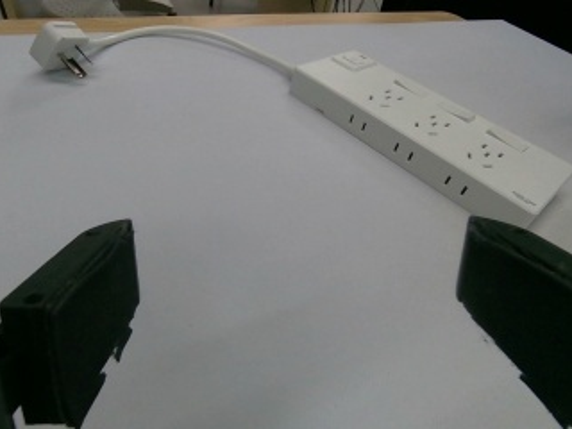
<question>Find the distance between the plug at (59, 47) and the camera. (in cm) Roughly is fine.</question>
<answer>about 29cm</answer>
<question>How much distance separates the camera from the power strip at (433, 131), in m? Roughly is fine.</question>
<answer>about 0.30m</answer>
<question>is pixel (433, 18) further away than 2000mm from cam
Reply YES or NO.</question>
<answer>NO</answer>
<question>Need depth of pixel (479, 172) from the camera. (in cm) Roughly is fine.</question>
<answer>about 27cm</answer>
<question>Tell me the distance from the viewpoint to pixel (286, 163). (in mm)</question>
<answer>about 278mm</answer>
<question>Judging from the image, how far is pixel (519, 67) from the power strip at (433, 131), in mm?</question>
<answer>about 299mm</answer>
